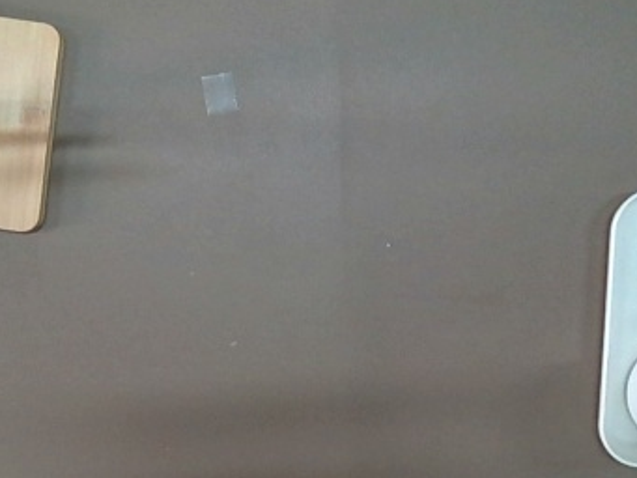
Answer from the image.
Q: Depth reading at point (454, 236)? Reply in plain English.
A: 57.5 cm.
Q: If I drew a straight line from point (400, 88) to point (262, 323), how long would it be? Reply in plain English.
A: 21.0 cm or so.
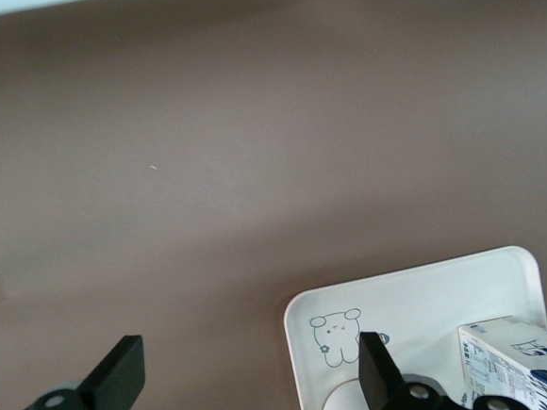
Q: Depth reading at point (324, 166)? Reply in plain English.
A: 42.0 cm.
Q: If I drew a straight line from point (316, 148) to point (392, 59), how long would it be? Reply in plain English.
A: 13.9 cm or so.
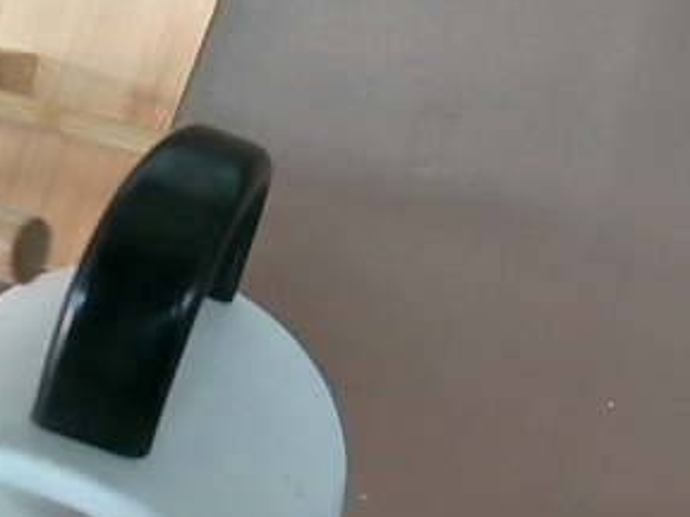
Q: Depth reading at point (226, 424)? Reply in plain English.
A: 14.2 cm.
Q: If I drew a straight line from point (569, 297) to point (257, 503), how long would it be? Reply in plain English.
A: 38.0 cm or so.
